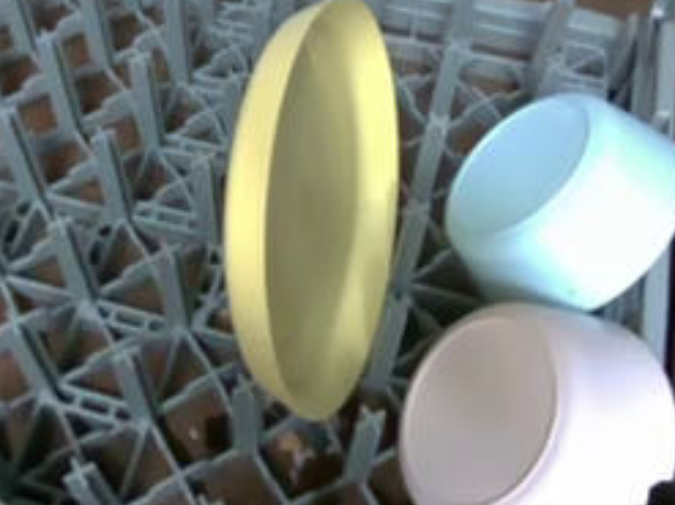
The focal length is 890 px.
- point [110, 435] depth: 43.1cm
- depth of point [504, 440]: 35.5cm
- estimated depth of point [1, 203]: 49.4cm
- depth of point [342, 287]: 44.2cm
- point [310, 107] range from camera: 38.9cm
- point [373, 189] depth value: 46.7cm
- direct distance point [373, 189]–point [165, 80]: 16.7cm
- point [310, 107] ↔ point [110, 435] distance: 18.7cm
